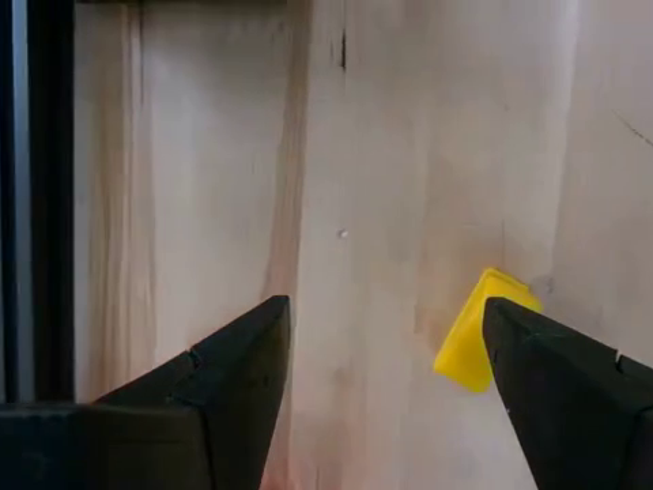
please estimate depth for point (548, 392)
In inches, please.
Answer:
3.0 inches
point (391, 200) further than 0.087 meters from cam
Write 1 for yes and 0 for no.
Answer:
1
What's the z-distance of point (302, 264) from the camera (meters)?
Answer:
0.164 meters
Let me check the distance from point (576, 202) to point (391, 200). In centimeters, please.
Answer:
6.1 centimeters
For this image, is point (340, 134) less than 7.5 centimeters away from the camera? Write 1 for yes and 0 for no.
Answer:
0
